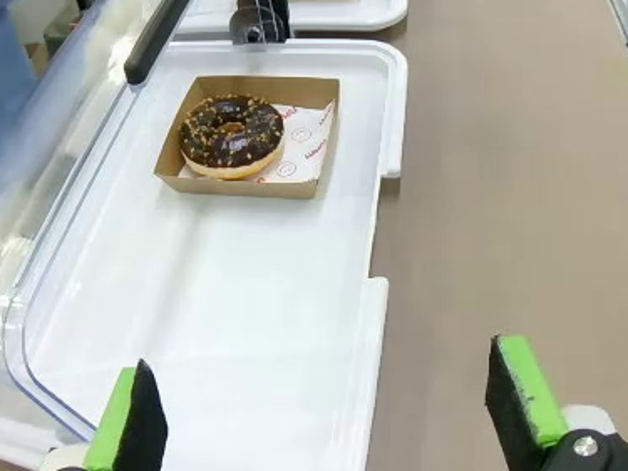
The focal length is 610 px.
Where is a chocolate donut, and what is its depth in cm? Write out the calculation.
Position in the image: (230, 133)
Edges: (181, 136), (282, 136)
Apparent size = 282 − 181 = 101 px
True size ≈ 8.8 cm
Depth = focal length × true size / apparent size = 610 × 8.8 / 101 = 53.1 cm
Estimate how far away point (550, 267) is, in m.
0.426
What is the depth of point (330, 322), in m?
0.421
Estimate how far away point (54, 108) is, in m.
0.334
